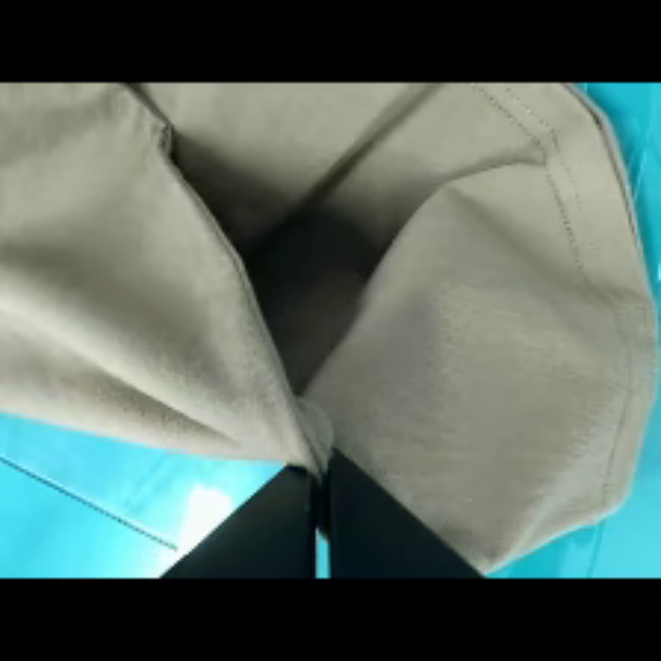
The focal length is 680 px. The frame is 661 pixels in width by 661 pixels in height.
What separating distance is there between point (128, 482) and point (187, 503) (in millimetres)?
40

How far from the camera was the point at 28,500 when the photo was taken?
17.65 inches

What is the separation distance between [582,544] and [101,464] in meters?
0.27

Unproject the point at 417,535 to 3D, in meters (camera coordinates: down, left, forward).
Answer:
(0.030, -0.023, 0.120)

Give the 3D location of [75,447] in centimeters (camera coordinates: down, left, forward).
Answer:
(4.9, 13.0, 41.5)

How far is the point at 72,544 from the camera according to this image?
1.479 ft

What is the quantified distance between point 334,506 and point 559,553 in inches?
9.14

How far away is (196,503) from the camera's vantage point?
0.40 meters

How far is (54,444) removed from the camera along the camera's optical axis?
0.42 metres

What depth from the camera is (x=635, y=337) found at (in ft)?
0.85

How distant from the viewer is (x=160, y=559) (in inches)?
16.83

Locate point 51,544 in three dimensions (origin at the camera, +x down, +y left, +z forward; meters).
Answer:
(0.120, 0.159, 0.458)

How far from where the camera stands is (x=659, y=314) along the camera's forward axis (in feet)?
0.85

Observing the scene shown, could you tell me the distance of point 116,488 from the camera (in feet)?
1.36

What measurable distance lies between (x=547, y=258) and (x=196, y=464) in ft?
0.73

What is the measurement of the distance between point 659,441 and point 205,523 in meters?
0.24

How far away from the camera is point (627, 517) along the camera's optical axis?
30.4cm

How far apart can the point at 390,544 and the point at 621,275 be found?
0.19 meters
